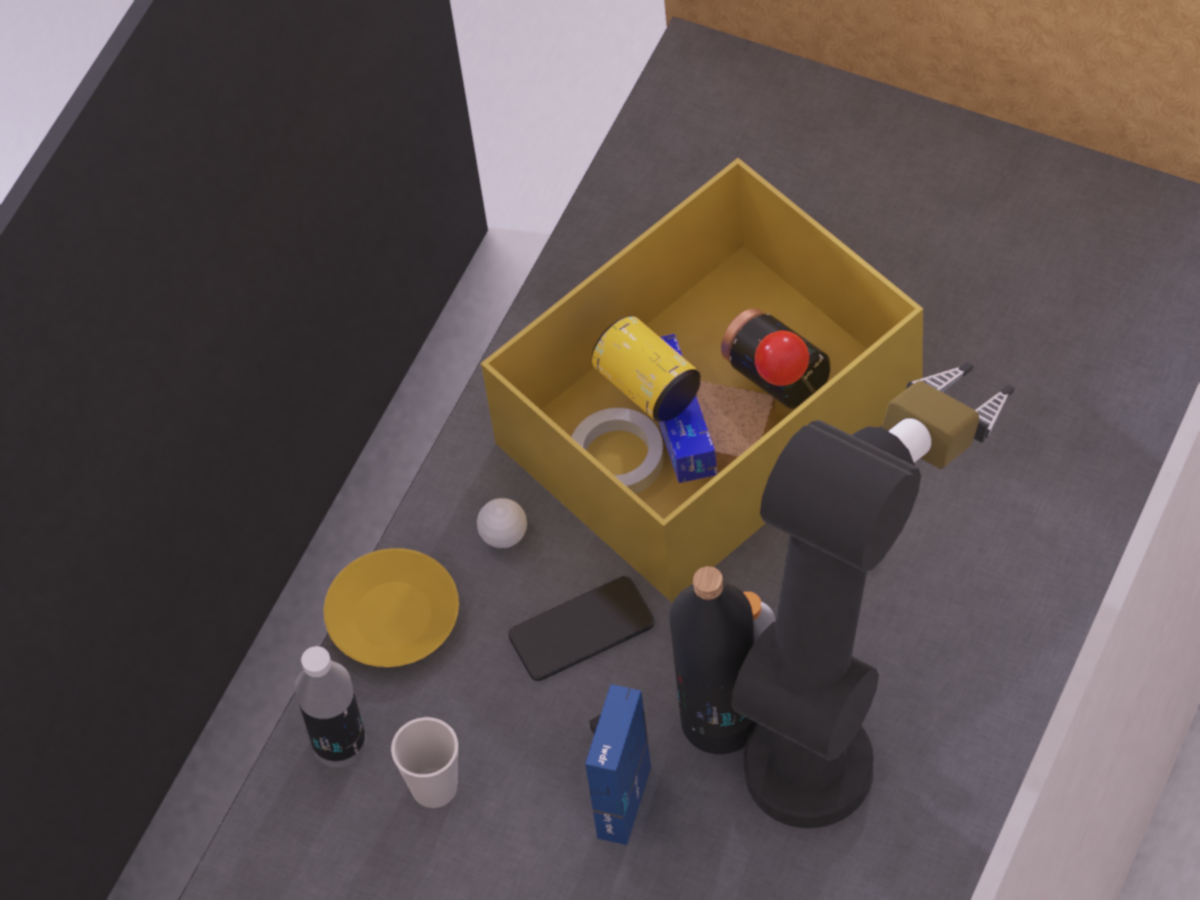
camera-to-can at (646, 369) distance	4.06 m
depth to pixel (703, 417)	4.10 m
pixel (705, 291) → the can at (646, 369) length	0.27 m
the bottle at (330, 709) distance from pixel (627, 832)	0.35 m
